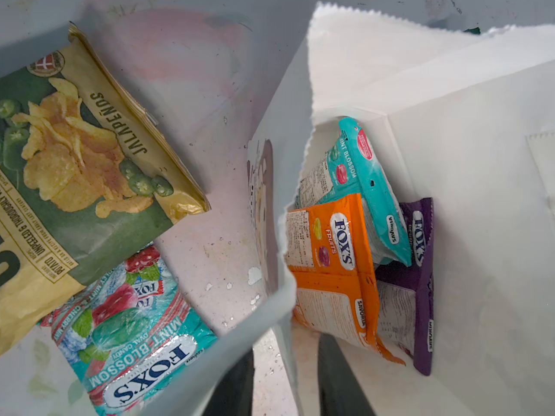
### Operator question: is the purple packet located at (403, 283) on the right of the gripper?
yes

### Please report the distance between the fingertips and the teal packet located at (129, 332). Measure in m. Leave out the unit.
0.264

### What's the lateral misalignment of the chips bag located at (34, 179) relative to the jaws, in m? Leave out the unit. Count right as positive.
-0.201

### fingertips to the chips bag located at (34, 179), forward component along the gripper's axis only, in m? Leave out the unit.
0.154

### How far forward must the end effector still travel before its fingertips come level with the purple packet located at (403, 283), in m? Leave out the unit.
0.112

